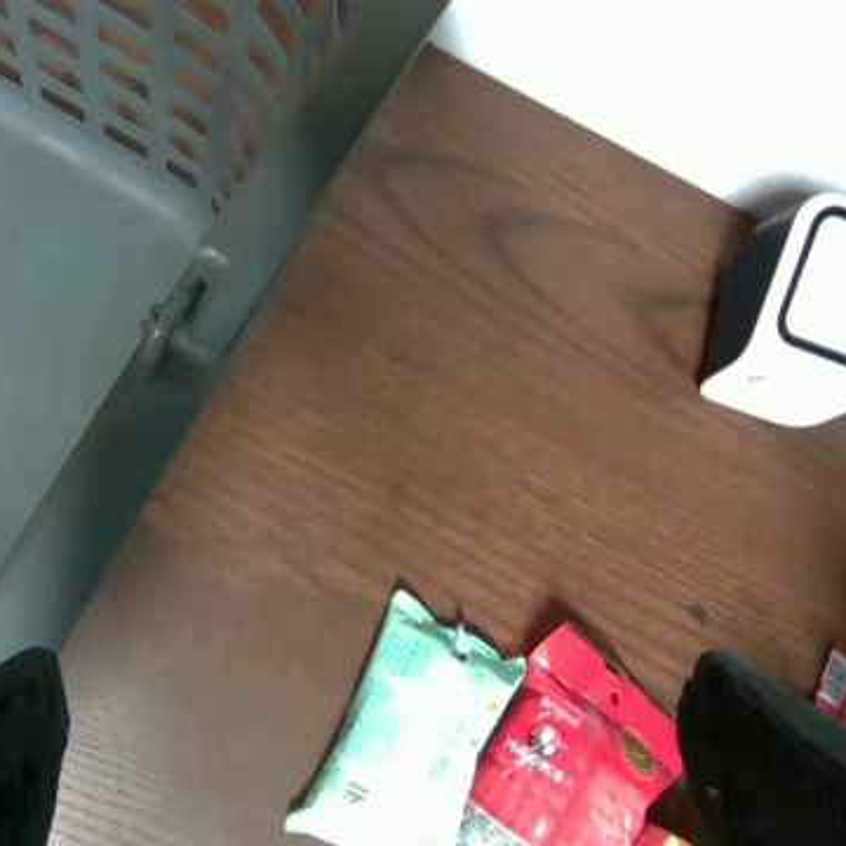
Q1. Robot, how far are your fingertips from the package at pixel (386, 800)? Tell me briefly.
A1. 32.4 centimeters away.

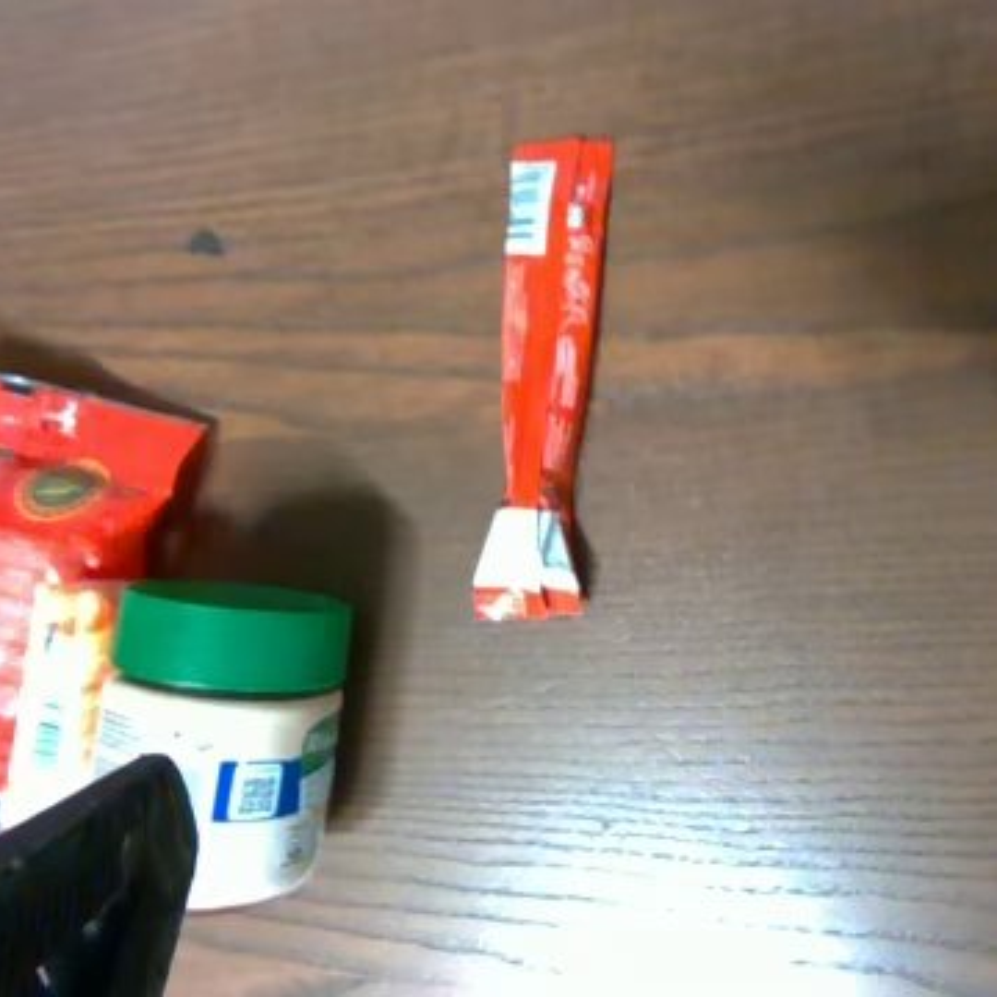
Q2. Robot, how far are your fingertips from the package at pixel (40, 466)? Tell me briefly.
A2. 29.5 centimeters away.

